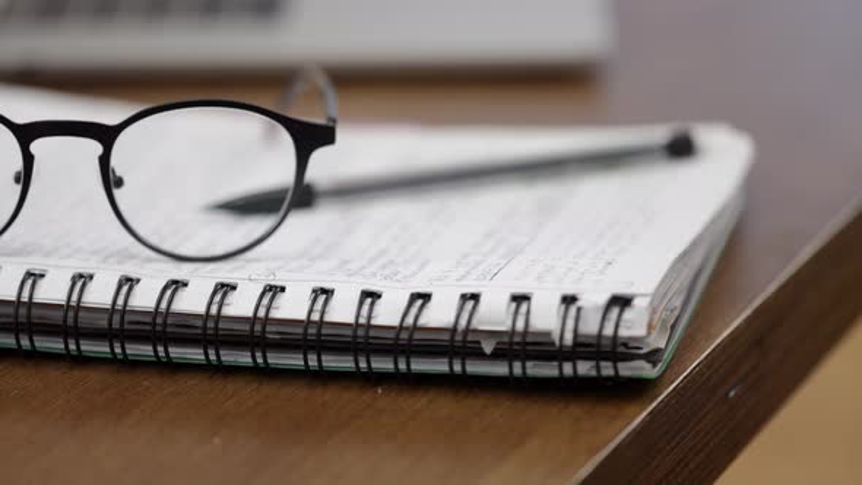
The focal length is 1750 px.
From this photo, how wide is the eyeglass nose bridge at pixel column 70, row 132? Tell me briefly.

Maybe 0.020 meters.

I'd like the distance from the camera to the metal spiral binding at pixel column 367, row 316. Tell me briefly.

It's roughly 0.374 meters from the lens.

